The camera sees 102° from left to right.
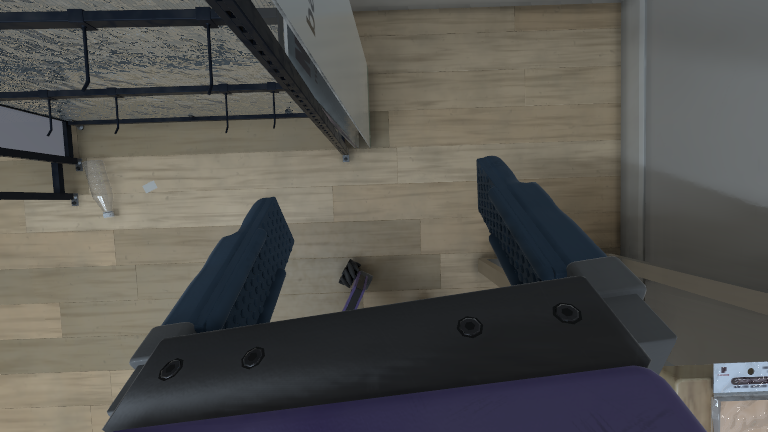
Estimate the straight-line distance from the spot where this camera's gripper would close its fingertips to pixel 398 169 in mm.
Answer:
1083

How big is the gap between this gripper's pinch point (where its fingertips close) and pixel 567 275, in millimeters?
91

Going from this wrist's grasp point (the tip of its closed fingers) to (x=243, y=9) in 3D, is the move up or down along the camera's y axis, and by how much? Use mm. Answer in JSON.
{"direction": "up", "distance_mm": 184}

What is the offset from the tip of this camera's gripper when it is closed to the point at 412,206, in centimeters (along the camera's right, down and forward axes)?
(11.4, -3.1, 107.5)

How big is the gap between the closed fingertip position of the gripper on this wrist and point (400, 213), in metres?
1.078

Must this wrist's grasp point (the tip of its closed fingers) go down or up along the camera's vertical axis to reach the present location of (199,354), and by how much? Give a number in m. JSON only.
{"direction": "down", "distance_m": 0.036}

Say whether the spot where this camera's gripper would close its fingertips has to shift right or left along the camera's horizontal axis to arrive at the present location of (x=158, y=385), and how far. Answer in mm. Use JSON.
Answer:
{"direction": "left", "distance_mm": 42}

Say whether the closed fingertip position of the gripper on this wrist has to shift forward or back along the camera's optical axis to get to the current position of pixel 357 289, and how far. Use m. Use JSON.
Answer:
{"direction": "forward", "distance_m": 0.837}

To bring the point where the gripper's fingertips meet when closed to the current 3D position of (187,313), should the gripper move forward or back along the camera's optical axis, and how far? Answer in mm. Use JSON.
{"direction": "back", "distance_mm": 62}

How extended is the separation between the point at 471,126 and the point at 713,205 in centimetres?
75.3

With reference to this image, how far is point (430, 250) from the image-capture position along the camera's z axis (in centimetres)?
123.7

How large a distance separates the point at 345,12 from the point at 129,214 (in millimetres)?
1131

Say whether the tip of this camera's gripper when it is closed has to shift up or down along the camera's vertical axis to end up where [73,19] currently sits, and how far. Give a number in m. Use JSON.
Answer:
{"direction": "up", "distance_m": 0.286}

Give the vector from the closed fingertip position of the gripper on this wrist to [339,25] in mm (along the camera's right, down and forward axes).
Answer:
(-90, -388, 496)

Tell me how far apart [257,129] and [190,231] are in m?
0.478

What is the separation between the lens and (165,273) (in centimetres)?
123.6

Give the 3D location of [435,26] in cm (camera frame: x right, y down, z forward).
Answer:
(19.6, -72.2, 119.4)

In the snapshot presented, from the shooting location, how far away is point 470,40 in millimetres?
1198

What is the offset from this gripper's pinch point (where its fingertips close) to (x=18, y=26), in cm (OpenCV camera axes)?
(-55.4, -28.2, 32.4)

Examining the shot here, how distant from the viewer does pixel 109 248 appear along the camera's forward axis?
1229 mm
